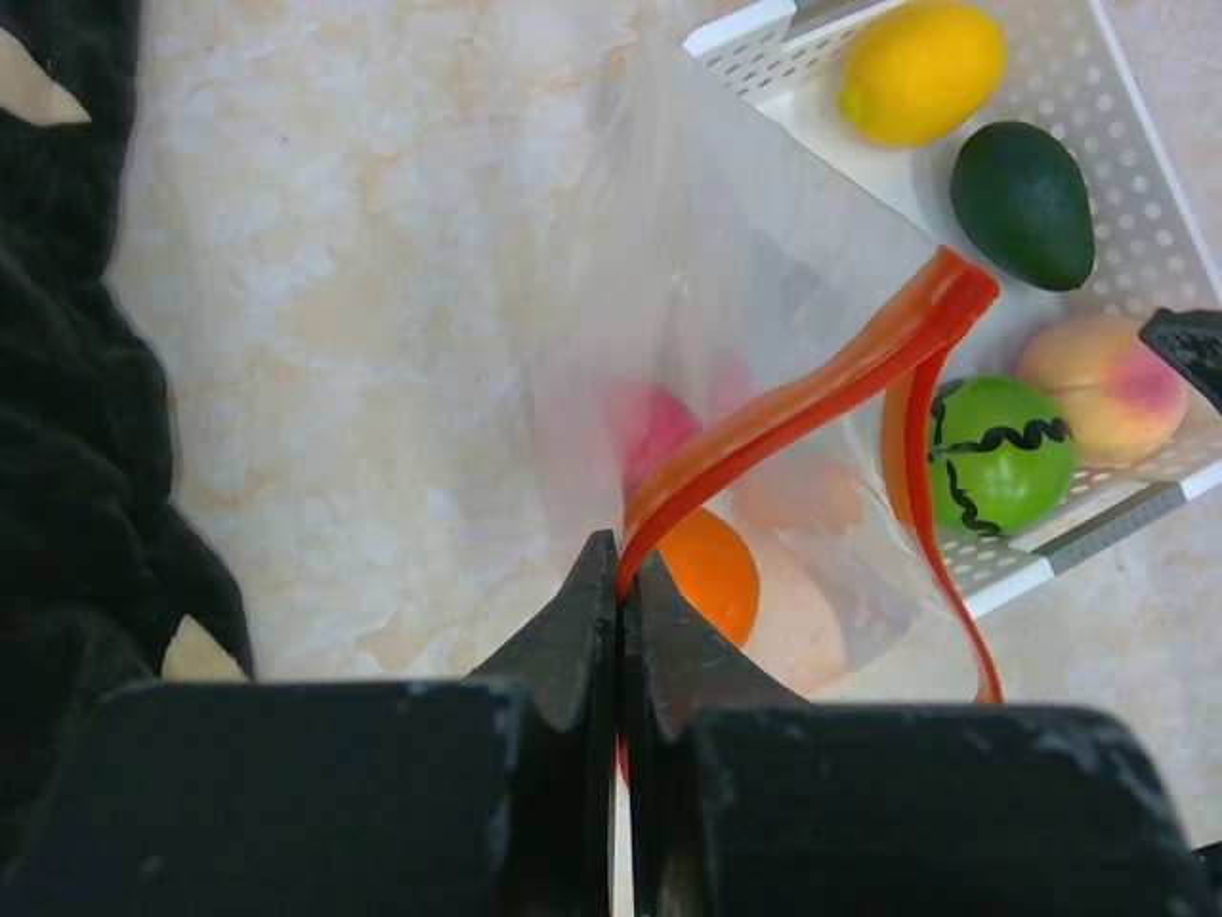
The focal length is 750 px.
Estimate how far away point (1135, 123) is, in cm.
36.0
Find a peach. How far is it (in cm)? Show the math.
Pixel: (1121, 400)
Opposite edges: (1061, 323), (1152, 450)
Apparent size = √((1152 - 1061)² + (450 - 323)²) = 156 px
Real size ≈ 7.9 cm
Distance = focal length · real size / apparent size = 750 · 7.9 / 156 = 38.0 cm
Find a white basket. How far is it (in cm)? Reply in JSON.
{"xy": [1066, 85], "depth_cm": 38.2}
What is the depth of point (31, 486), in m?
0.28
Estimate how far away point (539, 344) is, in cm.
40.3
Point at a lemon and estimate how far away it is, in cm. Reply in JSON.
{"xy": [927, 62], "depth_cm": 36.3}
